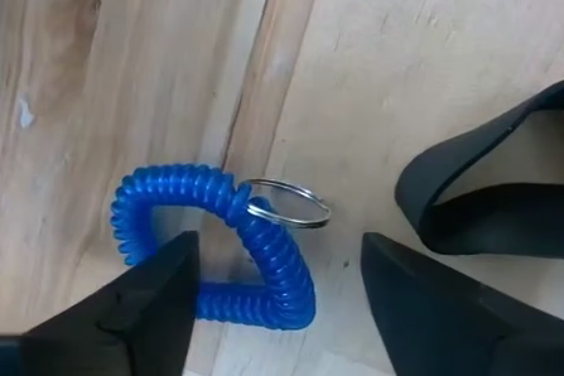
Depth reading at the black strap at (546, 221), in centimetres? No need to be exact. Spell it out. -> Nine centimetres
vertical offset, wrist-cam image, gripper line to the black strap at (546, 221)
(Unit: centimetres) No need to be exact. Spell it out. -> Two centimetres up
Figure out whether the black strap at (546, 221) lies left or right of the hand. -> Right
